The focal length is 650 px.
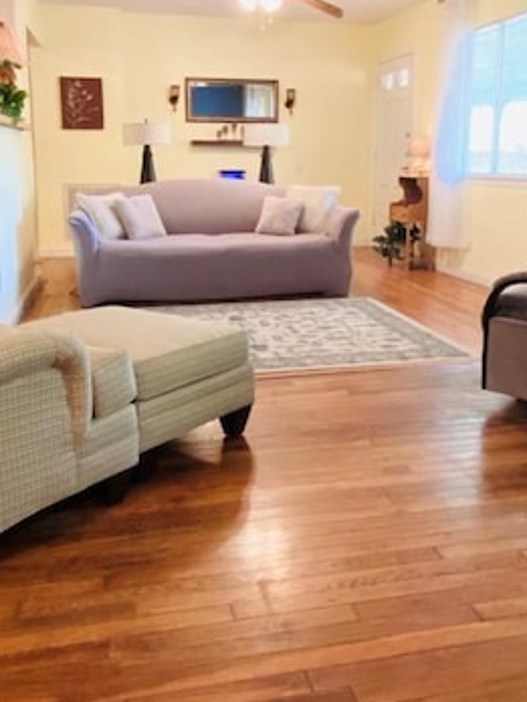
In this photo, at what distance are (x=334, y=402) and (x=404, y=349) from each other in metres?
0.87

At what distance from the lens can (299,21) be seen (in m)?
6.67

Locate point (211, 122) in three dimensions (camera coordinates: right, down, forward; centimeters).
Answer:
(-58, -255, 682)

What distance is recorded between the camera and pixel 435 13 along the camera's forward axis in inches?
229

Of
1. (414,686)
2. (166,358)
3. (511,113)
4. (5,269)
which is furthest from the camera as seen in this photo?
(511,113)

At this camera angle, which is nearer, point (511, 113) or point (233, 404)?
point (233, 404)

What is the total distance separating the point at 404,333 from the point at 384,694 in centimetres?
265

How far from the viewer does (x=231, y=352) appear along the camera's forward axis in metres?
2.34

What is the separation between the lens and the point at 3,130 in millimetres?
3962

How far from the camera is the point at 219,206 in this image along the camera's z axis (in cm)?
537

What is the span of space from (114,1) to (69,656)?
6.05 meters

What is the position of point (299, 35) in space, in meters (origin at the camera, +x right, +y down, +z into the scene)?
(0.40, -3.55, 6.80)

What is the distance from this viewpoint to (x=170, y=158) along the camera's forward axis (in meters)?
6.90

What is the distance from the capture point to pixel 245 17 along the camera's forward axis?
257 inches

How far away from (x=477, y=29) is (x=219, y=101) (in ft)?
9.13

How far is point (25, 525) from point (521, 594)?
1365 millimetres

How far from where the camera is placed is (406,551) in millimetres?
1870

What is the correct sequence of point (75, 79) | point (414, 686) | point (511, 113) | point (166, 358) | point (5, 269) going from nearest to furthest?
point (414, 686)
point (166, 358)
point (5, 269)
point (511, 113)
point (75, 79)

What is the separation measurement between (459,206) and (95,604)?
481cm

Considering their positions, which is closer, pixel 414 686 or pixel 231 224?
pixel 414 686

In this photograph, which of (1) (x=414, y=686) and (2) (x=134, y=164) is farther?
(2) (x=134, y=164)

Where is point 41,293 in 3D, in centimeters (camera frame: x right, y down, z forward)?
(-172, -50, 503)

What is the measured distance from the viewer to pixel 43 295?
4967 millimetres
